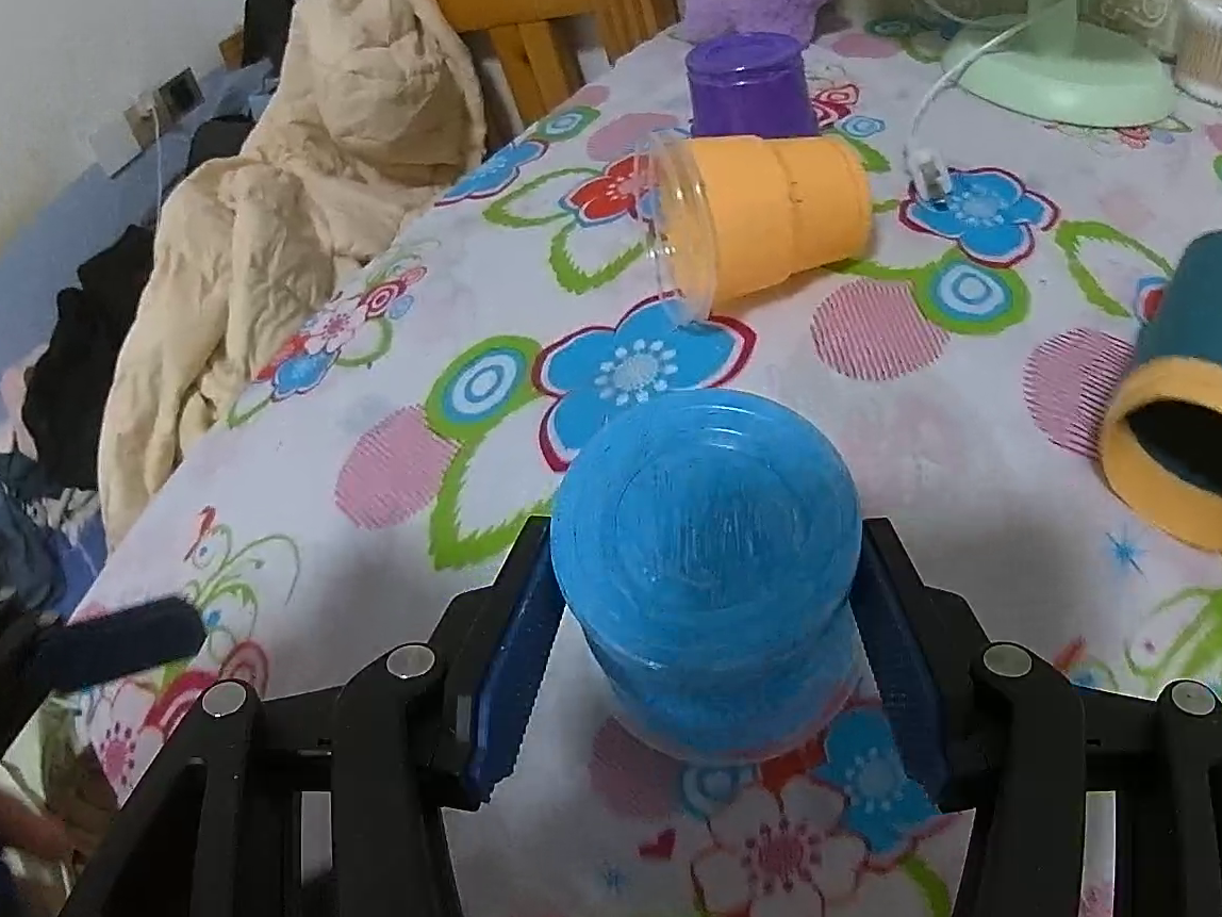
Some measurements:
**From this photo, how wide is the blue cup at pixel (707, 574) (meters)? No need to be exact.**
Best guess: 0.05 meters.

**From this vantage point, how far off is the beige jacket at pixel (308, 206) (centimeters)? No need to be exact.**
Approximately 55 centimeters.

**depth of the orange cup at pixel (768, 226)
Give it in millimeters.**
The orange cup at pixel (768, 226) sits about 231 millimeters away.

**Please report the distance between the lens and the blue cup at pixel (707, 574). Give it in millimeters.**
Close to 102 millimeters.

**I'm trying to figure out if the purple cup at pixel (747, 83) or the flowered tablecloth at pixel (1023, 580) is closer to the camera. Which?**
The flowered tablecloth, by the look of it.

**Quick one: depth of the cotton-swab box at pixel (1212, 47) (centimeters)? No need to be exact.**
The camera is 32 centimeters from the cotton-swab box at pixel (1212, 47).

